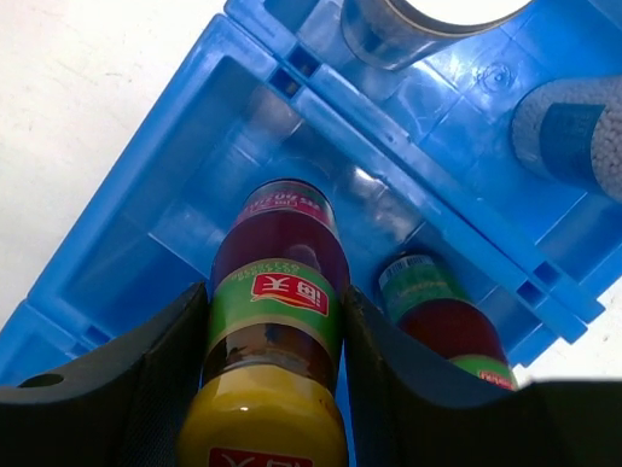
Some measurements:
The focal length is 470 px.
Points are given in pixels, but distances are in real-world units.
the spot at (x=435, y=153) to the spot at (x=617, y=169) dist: 4.7 inches
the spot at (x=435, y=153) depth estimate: 11.7 inches
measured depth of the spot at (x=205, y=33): 7.1 inches
